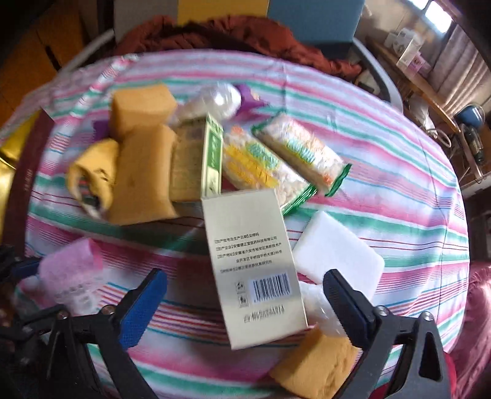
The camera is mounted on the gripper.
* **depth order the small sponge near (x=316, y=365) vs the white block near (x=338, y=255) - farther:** the white block
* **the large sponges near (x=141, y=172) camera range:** 11.7cm
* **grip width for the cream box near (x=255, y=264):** 4.9cm
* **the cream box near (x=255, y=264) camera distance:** 10.8cm
